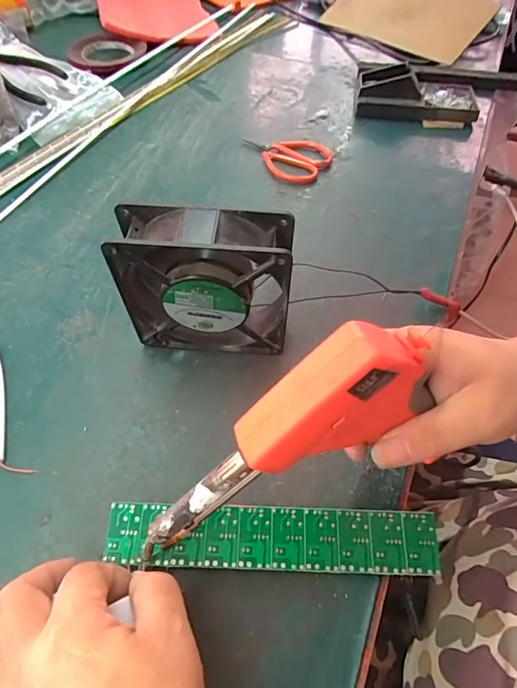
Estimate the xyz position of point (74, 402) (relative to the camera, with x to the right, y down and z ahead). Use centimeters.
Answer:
(-14.4, 4.6, 32.5)

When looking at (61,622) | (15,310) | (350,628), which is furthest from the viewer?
(15,310)

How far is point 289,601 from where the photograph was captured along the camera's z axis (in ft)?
0.822

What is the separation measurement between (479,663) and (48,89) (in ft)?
2.443

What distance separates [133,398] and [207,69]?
58.1 centimetres

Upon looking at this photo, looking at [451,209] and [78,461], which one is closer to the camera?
[78,461]

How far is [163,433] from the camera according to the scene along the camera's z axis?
314 millimetres

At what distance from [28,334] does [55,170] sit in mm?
247

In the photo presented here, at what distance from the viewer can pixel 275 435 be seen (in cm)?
18.6

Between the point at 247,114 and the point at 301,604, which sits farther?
the point at 247,114

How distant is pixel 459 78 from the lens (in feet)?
1.954

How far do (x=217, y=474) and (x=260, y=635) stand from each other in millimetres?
109

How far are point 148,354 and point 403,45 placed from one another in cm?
68.9

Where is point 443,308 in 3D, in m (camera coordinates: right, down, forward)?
(0.169, -0.032, 0.384)

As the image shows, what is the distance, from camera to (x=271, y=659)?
0.234 metres

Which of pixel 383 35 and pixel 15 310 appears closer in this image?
pixel 15 310

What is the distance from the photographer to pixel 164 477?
11.56 inches

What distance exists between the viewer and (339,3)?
74.9 cm

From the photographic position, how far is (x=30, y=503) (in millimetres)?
281

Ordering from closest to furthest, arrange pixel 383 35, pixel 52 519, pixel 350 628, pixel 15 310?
pixel 350 628
pixel 52 519
pixel 15 310
pixel 383 35

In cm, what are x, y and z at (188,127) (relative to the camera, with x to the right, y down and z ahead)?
(-9.3, -28.5, 55.9)

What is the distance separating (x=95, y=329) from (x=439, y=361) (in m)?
0.281

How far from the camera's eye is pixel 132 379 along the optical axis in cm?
34.0
